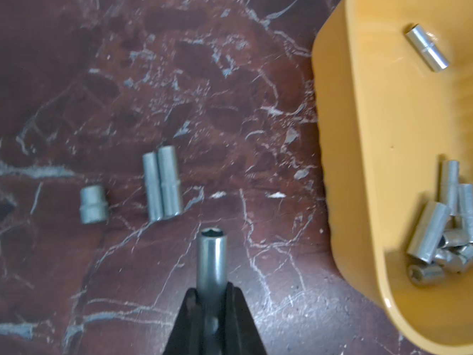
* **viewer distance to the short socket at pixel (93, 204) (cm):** 16
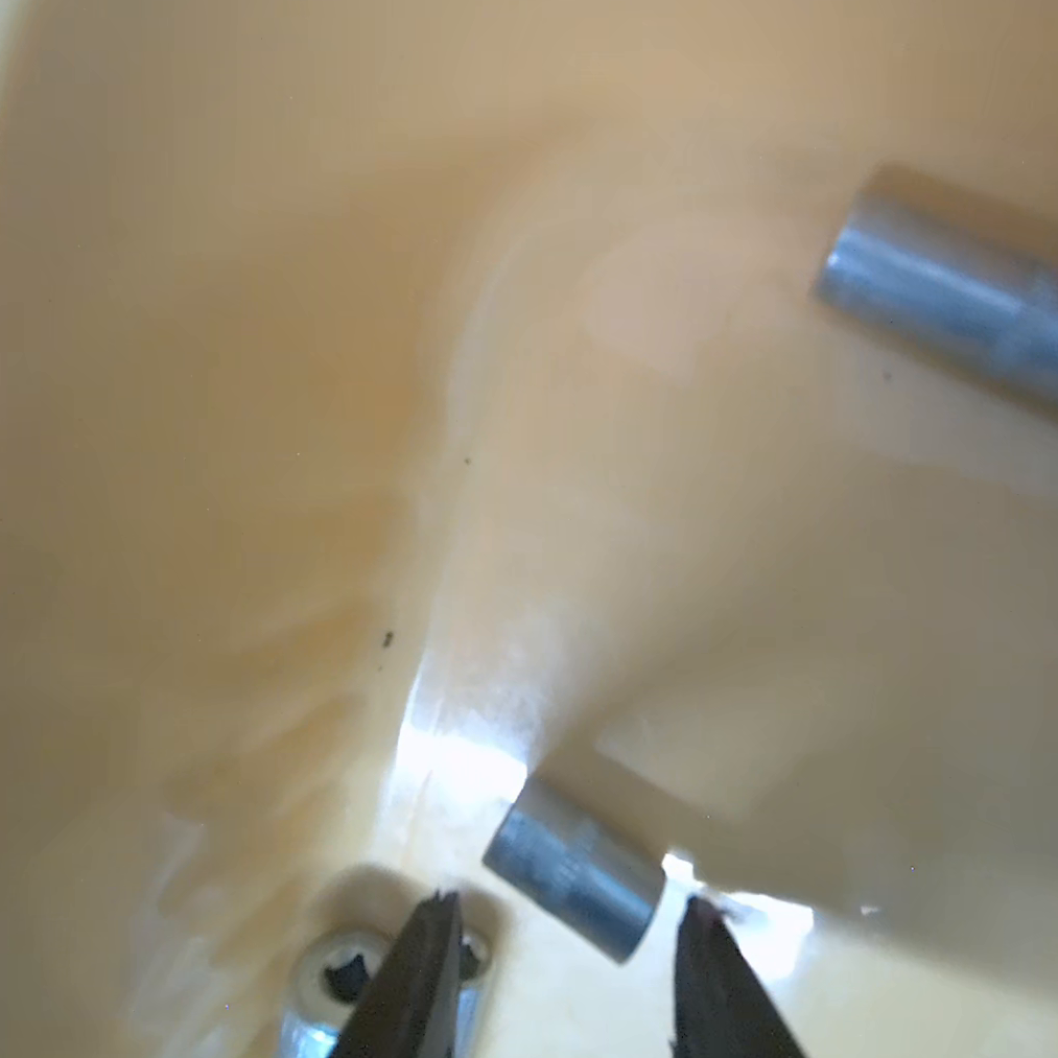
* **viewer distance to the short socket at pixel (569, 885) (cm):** 10
